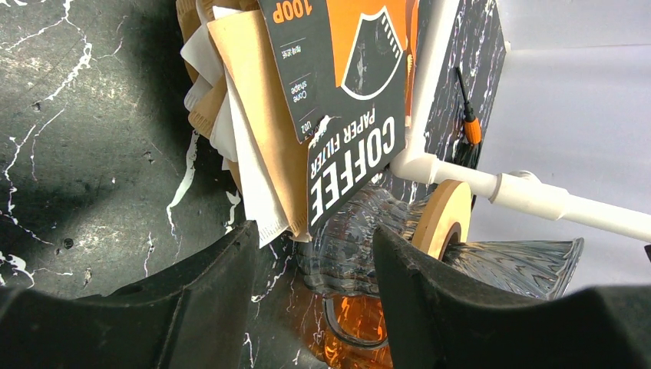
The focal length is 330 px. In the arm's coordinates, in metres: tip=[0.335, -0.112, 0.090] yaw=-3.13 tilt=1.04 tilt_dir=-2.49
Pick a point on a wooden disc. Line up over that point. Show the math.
Wooden disc: at (444, 223)
Going straight down, the gripper lands at: (256, 208)
Offset right in the image ≈ 0.096 m
Offset up in the image ≈ -0.025 m
Image right, in the arm's axes = (cos(yaw), sin(yaw)) = (cos(-3.13), sin(-3.13)) = (-1.000, -0.012)
Image up, in the arm's axes = (-sin(yaw), cos(yaw)) = (0.012, -1.000)
Move = offset right * image right + offset up * image up = 0.096 * (-1.000, -0.012) + (-0.025) * (0.012, -1.000) = (-0.096, 0.024) m
Target = tip + move = (0.335, -0.112) + (-0.096, 0.024) = (0.239, -0.088) m
Distance to move = sqrt((-0.096)^2 + 0.024^2) = 0.099 m
Already lined up (within 0.02 m)? 0.099 >= 0.02, so no
